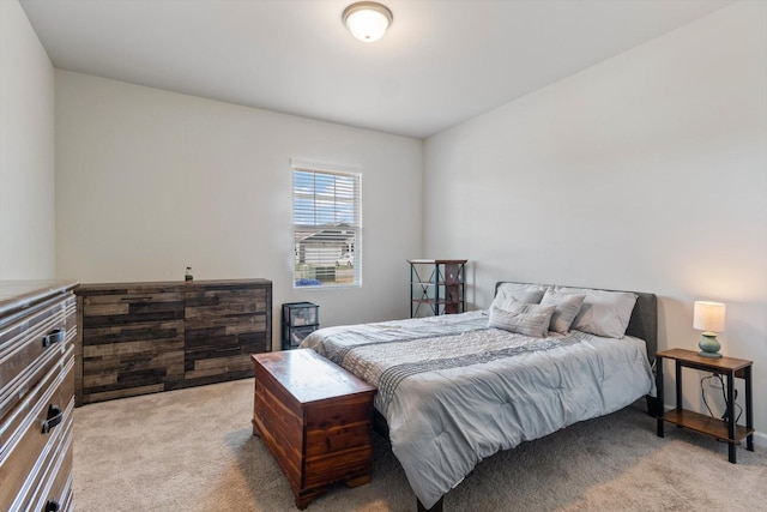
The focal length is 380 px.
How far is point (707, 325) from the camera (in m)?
2.494
